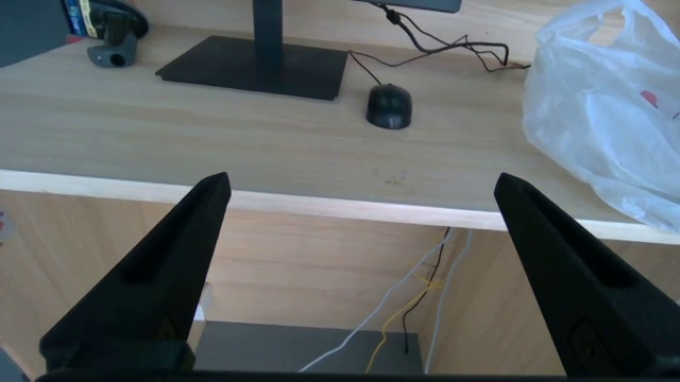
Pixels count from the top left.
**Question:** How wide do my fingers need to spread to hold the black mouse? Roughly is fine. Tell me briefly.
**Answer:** Approximately 5 cm.

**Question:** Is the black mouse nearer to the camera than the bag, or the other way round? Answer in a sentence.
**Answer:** The bag is in front.

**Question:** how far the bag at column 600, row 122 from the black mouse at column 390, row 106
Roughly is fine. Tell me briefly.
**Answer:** Straight line: 20 cm.

